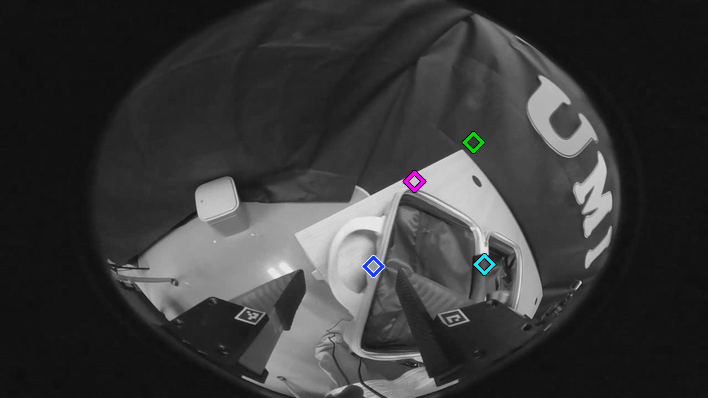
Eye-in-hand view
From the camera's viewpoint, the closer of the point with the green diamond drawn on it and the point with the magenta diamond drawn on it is the point with the magenta diamond drawn on it.
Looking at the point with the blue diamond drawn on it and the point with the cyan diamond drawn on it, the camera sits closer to the point with the blue diamond drawn on it.
